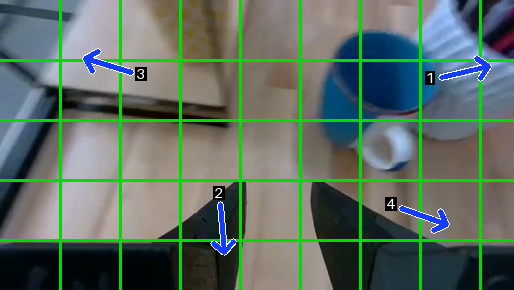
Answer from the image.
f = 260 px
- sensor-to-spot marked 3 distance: 279 millimeters.
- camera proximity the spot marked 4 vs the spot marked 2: The spot marked 2.
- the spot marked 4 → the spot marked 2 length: 288 millimeters.
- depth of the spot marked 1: 200 millimeters.
